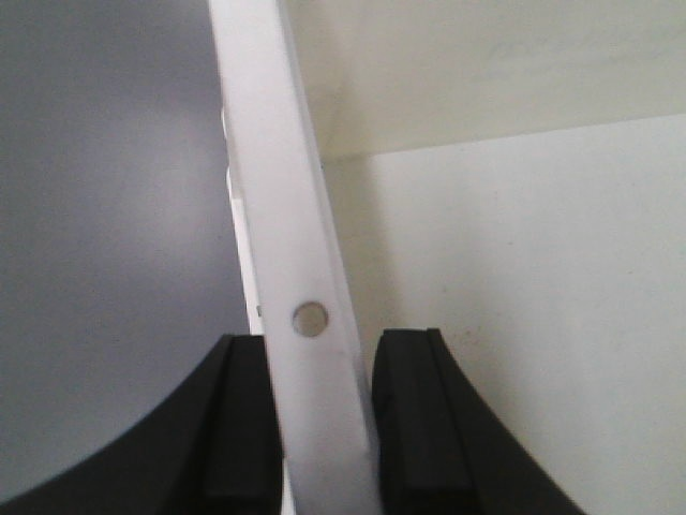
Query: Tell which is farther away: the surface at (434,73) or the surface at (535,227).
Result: The surface at (535,227).
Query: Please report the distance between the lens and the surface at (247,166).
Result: About 10.2 cm.
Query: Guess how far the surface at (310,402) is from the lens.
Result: About 8.9 cm.
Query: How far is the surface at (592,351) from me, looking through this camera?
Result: About 31.1 cm.
